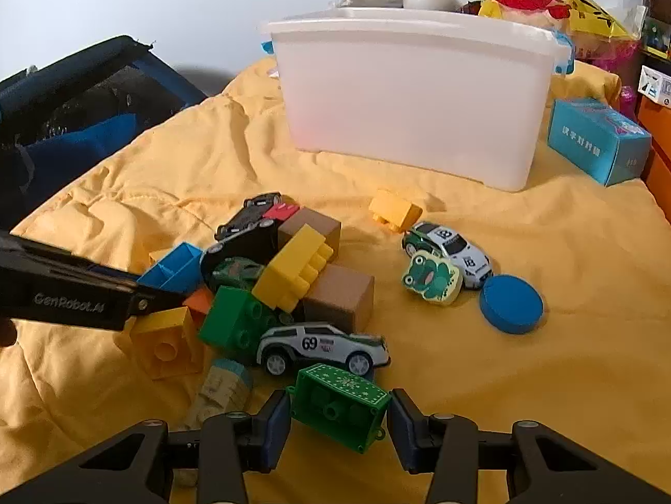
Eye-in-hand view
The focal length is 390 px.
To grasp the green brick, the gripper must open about 3.5 centimeters.
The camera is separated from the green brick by 13.3 centimeters.
